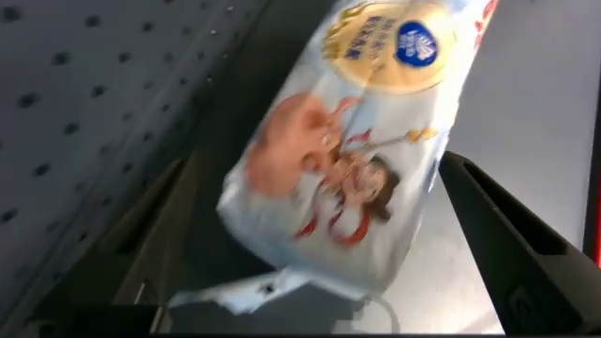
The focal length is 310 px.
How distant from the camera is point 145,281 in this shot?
0.269 ft

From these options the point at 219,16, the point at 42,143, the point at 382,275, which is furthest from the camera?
the point at 219,16

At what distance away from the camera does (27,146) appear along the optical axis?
0.154 m

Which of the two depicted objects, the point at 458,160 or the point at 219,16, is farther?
the point at 219,16

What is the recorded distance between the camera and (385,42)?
0.145 metres

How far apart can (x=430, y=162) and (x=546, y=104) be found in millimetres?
171

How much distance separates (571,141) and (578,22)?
4.31 inches

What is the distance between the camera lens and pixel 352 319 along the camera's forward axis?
19.3 cm

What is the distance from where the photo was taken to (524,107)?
0.748ft

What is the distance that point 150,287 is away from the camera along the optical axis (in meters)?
0.084

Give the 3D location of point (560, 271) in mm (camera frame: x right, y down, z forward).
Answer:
(61, 24, 73)

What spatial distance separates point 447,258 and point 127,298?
0.612 feet

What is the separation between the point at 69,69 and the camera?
162 millimetres

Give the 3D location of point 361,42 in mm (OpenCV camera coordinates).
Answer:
(29, -60, 147)

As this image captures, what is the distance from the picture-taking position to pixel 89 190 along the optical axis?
190 millimetres

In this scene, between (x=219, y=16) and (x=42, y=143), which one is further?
(x=219, y=16)

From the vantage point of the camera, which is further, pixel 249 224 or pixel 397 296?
pixel 397 296

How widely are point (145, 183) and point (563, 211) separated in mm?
283

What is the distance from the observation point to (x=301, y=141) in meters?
0.131

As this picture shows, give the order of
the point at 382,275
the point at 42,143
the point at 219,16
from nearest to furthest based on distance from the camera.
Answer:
the point at 382,275
the point at 42,143
the point at 219,16

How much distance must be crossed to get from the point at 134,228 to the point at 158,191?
0.016 m

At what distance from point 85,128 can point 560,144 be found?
305 millimetres

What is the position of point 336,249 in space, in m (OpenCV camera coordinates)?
(0.013, 0.029, 0.112)
